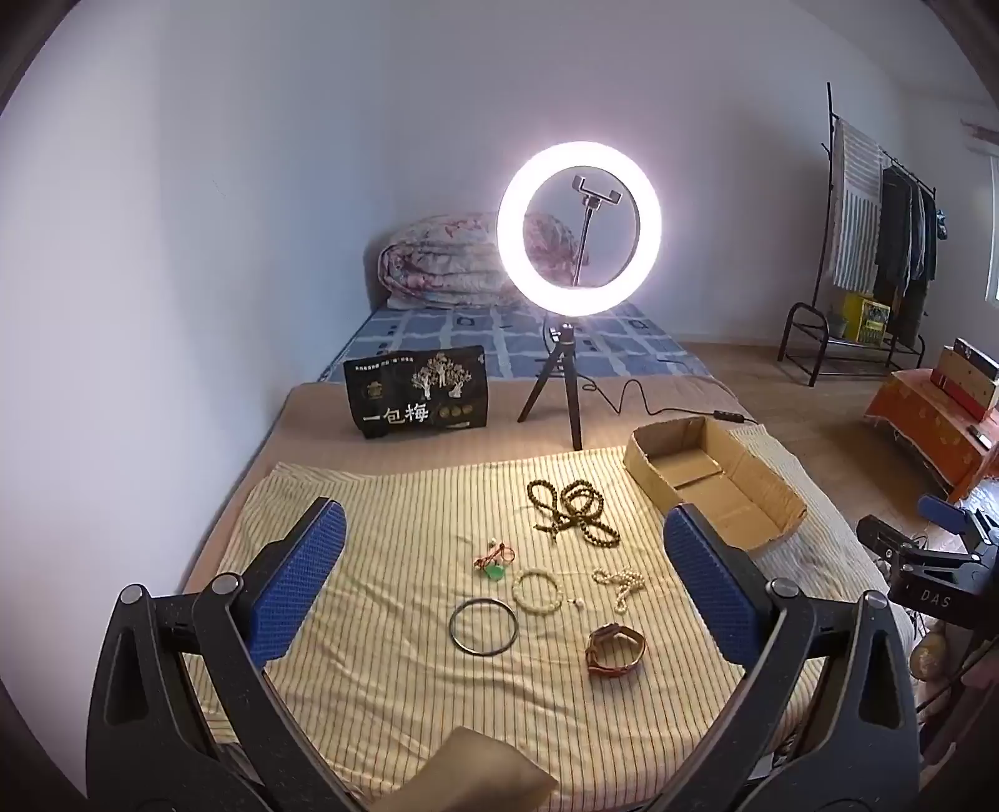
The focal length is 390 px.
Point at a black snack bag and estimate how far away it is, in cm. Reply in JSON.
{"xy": [404, 390], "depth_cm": 61.4}
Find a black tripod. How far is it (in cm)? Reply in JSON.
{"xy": [563, 350], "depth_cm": 60.2}
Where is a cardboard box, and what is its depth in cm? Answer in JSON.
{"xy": [678, 461], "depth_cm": 57.0}
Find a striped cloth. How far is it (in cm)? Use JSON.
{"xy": [373, 678], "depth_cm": 28.6}
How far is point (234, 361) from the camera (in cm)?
52.1
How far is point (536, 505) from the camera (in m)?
0.505
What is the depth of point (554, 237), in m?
1.232
